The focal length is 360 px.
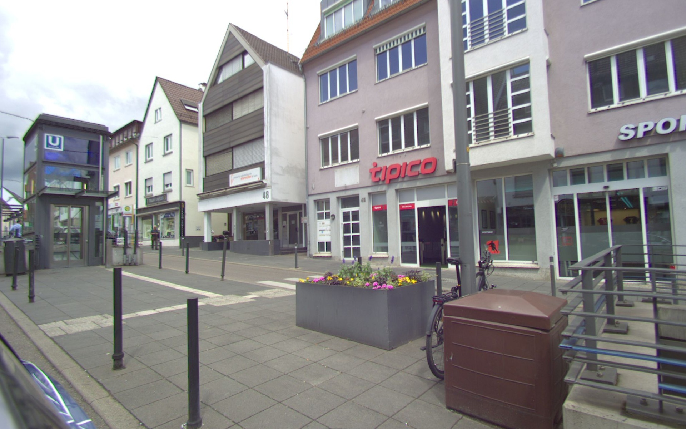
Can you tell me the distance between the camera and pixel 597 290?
8.94 meters

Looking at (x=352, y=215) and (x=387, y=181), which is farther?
(x=352, y=215)

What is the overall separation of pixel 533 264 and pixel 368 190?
658 centimetres

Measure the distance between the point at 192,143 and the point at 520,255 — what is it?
2413 centimetres

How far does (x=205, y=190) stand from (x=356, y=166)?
12834 mm

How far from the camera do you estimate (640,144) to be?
9133 millimetres

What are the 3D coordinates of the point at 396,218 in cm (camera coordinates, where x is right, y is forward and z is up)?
(229, 1392, -21)

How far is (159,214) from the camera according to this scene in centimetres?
2814

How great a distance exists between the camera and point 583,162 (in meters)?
9.93

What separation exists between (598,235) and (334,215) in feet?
31.6

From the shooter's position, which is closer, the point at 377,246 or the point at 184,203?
the point at 377,246

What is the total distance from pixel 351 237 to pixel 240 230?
12.3 metres

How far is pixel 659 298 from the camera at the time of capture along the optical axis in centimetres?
779

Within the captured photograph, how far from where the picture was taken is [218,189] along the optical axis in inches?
891

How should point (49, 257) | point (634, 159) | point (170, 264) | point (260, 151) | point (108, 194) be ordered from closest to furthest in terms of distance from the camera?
point (634, 159) < point (49, 257) < point (108, 194) < point (170, 264) < point (260, 151)

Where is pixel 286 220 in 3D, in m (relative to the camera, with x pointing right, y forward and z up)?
(-3.28, 22.70, -0.46)

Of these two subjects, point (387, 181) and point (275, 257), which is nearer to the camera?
point (387, 181)

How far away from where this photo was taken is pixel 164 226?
2807 centimetres

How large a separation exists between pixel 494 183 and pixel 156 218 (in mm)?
26001

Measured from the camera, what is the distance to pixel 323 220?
57.3 ft

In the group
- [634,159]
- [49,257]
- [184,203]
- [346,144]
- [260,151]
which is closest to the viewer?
[634,159]

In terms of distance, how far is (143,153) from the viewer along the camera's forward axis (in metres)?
30.9

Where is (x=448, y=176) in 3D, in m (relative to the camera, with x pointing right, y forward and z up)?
(3.91, 12.52, 1.24)
